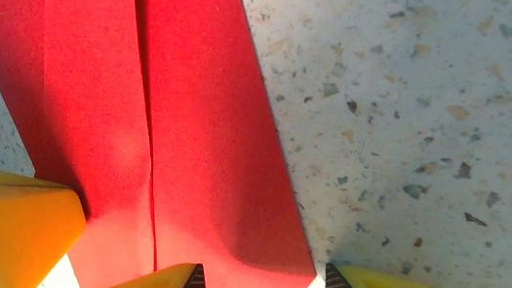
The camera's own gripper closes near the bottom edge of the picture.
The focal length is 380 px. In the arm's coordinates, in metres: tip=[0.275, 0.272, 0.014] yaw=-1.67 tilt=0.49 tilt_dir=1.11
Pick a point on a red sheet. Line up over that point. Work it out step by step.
Red sheet: pixel (226, 217)
Spot straight below the gripper: (276, 268)
Offset right in the image ≈ -0.014 m
Offset up in the image ≈ 0.012 m
Image right, in the arm's axes = (cos(yaw), sin(yaw)) = (cos(-1.67), sin(-1.67)) = (-0.099, -0.995)
Image up, in the arm's axes = (-sin(yaw), cos(yaw)) = (0.995, -0.099)
Move = offset right × image right + offset up × image up = -0.014 × (-0.099, -0.995) + 0.012 × (0.995, -0.099) = (0.013, 0.013) m
Goal = tip + move = (0.275, 0.272) + (0.013, 0.013) = (0.288, 0.285) m
Length of the move = √(0.013² + 0.013²) = 0.018 m
Lined up already (within 0.02 m)? 0.018 < 0.02, so yes
